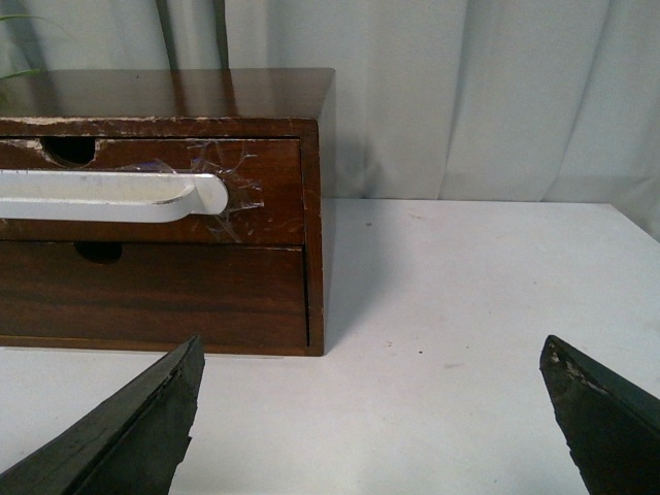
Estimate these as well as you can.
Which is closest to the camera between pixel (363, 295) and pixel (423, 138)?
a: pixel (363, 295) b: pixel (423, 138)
a

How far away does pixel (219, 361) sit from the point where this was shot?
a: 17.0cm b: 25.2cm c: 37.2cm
c

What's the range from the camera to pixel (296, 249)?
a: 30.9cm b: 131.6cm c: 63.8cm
a

